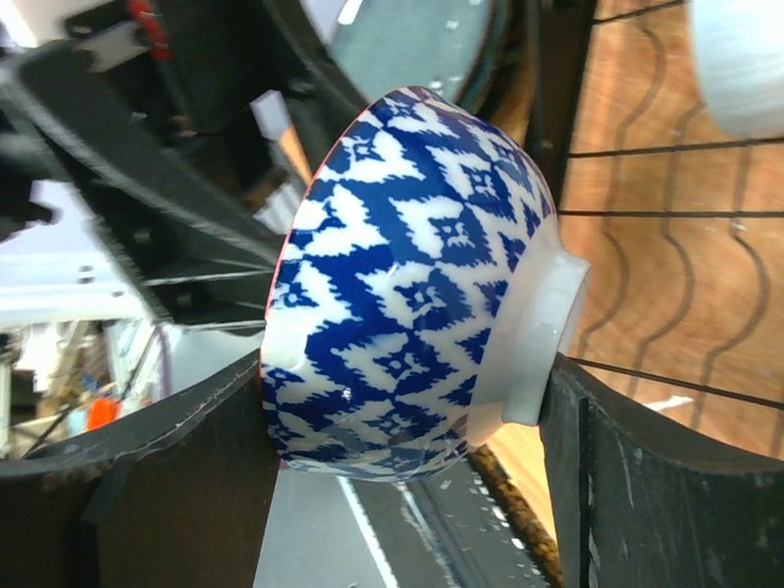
> How far away does the blue-patterned bowl sit from the point where this was shot? Give it in centimeters.
The camera is 10.9 cm from the blue-patterned bowl.
> From this photo, how wide is the blue-patterned bowl? Give it in centimeters.
Around 6.6 cm across.
